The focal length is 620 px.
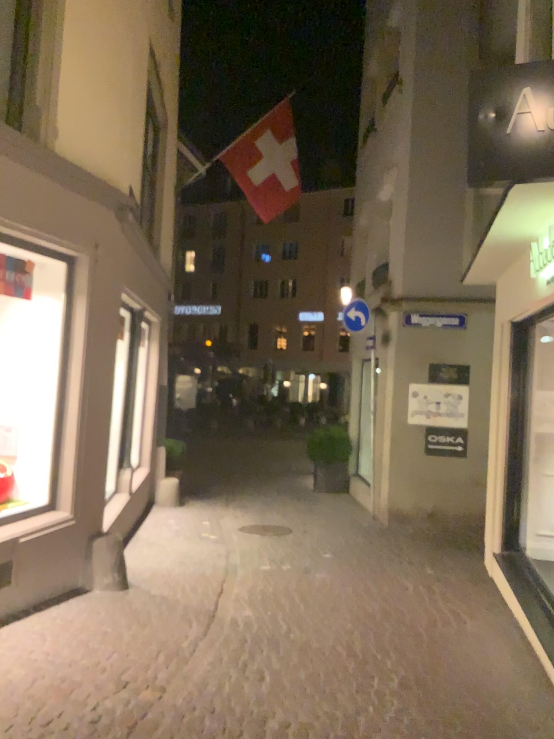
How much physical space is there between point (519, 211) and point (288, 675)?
10.3 ft

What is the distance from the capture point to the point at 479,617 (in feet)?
15.8

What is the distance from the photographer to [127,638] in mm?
4203

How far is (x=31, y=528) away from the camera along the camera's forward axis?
4488mm

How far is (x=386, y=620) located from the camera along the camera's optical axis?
15.5 ft

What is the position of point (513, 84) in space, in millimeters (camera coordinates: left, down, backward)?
(-734, -857, -1924)

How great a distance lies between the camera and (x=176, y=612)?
4.78 m

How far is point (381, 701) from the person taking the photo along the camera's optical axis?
11.3 ft

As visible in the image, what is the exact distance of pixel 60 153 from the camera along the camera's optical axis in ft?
15.1

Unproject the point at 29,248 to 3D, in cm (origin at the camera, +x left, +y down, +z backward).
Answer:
(174, -79, -438)

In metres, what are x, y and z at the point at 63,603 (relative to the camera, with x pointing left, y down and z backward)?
(1.60, 1.82, -4.69)

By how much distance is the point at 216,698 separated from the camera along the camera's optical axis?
3.45 metres

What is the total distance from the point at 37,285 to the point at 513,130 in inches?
145

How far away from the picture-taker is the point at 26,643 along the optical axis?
3.92 meters
